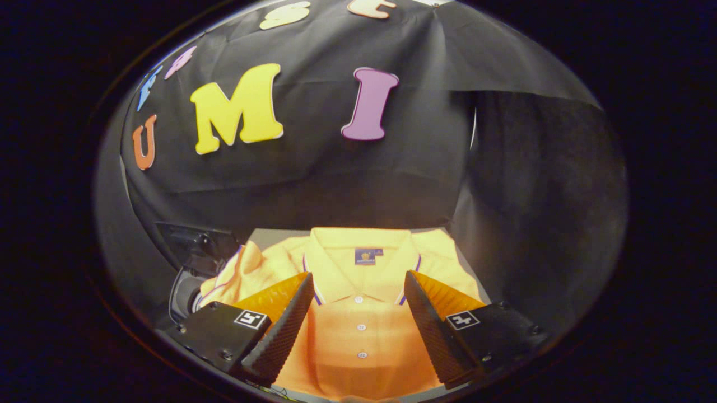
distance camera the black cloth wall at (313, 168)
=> 22.2 inches.
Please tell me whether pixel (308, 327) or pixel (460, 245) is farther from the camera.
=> Pixel (460, 245).
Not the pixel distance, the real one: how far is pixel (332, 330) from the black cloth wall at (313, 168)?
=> 20.9 inches.
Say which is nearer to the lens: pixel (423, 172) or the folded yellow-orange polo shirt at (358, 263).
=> The folded yellow-orange polo shirt at (358, 263).
